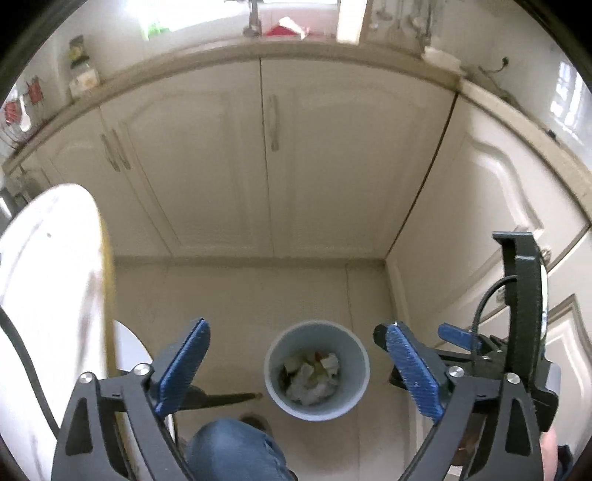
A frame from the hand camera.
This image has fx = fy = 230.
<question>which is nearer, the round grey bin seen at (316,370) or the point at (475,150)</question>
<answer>The point at (475,150) is closer.</answer>
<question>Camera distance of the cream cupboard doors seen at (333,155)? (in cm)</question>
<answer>50.9 centimetres from the camera.</answer>
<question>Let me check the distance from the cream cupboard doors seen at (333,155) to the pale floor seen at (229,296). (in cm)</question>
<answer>About 61.5 centimetres, straight-line.</answer>
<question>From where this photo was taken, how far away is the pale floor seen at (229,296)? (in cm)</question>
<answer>85.5 centimetres, roughly.</answer>
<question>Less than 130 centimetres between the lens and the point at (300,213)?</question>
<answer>Yes</answer>
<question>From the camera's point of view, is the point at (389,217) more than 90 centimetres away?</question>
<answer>No</answer>
